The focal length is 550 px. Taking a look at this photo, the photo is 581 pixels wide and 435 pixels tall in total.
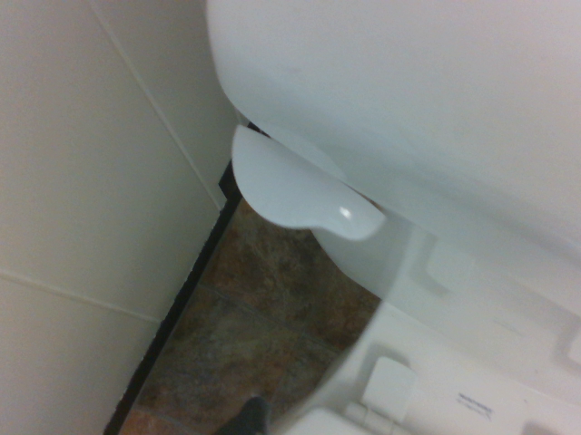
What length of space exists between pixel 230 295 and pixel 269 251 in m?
0.093

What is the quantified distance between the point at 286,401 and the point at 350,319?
0.155 meters

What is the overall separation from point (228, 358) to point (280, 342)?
8.2cm

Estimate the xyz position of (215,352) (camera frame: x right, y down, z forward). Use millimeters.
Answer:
(-116, 215, 841)

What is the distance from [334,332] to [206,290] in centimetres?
21.0

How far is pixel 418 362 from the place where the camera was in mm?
577

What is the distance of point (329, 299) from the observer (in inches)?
33.78

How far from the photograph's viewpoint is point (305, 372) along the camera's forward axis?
2.722 ft

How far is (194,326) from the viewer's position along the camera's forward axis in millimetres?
852

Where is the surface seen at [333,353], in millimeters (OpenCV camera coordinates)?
(63, 215, 836)

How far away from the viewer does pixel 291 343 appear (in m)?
0.842

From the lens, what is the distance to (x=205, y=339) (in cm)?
84.6

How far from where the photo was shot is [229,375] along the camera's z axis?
2.727ft

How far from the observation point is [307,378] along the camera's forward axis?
82.7cm

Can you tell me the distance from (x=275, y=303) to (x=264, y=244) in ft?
0.315

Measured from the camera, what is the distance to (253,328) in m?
0.849

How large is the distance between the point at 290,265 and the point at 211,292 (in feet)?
0.429

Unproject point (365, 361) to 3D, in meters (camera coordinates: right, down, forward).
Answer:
(0.077, 0.156, 0.577)
